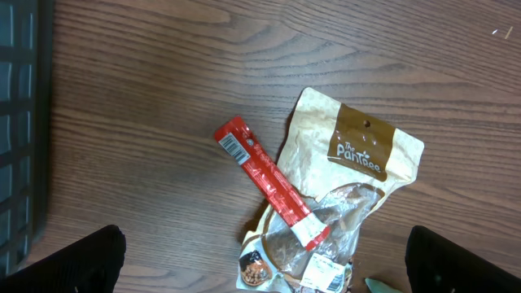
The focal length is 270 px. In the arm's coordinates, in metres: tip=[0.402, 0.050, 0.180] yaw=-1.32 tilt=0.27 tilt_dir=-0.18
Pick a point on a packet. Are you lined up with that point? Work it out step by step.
Packet: at (350, 158)
Spot straight below the gripper: (240, 144)
Offset right in the image ≈ 0.107 m
Offset up in the image ≈ -0.011 m
Image right, in the arm's axes = (cos(yaw), sin(yaw)) = (cos(-1.32), sin(-1.32)) = (0.248, -0.969)
Image up, in the arm's axes = (-sin(yaw), cos(yaw)) = (0.969, 0.248)
Move = offset right * image right + offset up * image up = 0.107 * (0.248, -0.969) + (-0.011) * (0.969, 0.248) = (0.016, -0.106) m
New position = tip + move = (0.402, 0.050) + (0.016, -0.106) = (0.418, -0.056) m
Distance to move = sqrt(0.016^2 + (-0.106)^2) = 0.107 m
Lined up (within 0.02 m)? 0.107 >= 0.02, so no
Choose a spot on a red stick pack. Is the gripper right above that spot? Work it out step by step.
Red stick pack: at (236, 138)
Spot straight below the gripper: (240, 144)
Offset right in the image ≈ -0.005 m
Offset up in the image ≈ 0.006 m
Image right, in the arm's axes = (cos(yaw), sin(yaw)) = (cos(-1.32), sin(-1.32)) = (0.248, -0.969)
Image up, in the arm's axes = (-sin(yaw), cos(yaw)) = (0.969, 0.248)
Move = offset right * image right + offset up * image up = -0.005 * (0.248, -0.969) + 0.006 * (0.969, 0.248) = (0.005, 0.006) m
New position = tip + move = (0.402, 0.050) + (0.005, 0.006) = (0.407, 0.056) m
Distance to move = sqrt(0.005^2 + 0.006^2) = 0.008 m
Lined up (within 0.02 m)? 0.008 < 0.02, so yes
